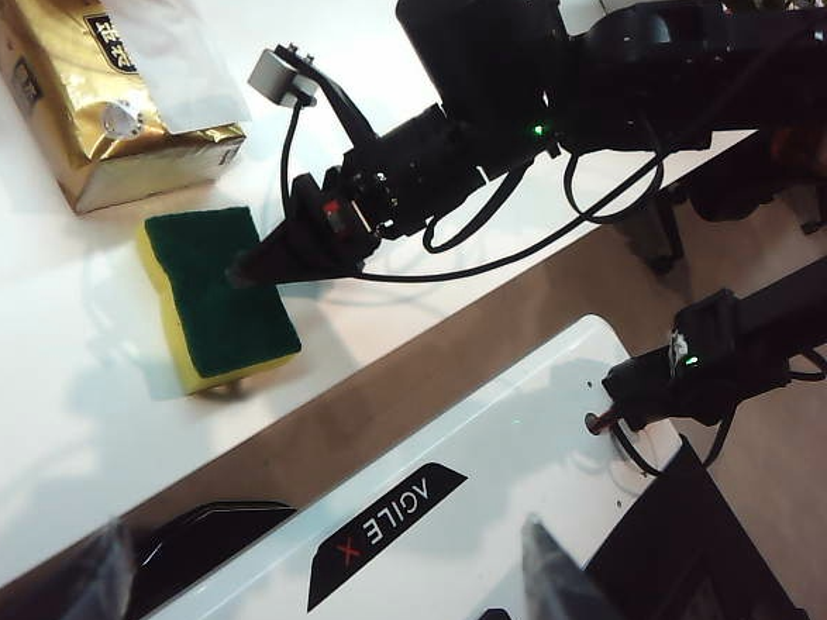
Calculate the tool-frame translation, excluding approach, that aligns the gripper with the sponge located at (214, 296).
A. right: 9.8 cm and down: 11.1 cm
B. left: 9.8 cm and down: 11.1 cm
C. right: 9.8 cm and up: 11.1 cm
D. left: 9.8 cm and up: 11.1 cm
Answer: B. left: 9.8 cm and down: 11.1 cm
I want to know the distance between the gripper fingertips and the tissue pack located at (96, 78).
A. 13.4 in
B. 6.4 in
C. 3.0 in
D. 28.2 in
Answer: A. 13.4 in
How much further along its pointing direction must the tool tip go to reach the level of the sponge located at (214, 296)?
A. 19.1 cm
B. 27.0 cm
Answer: B. 27.0 cm
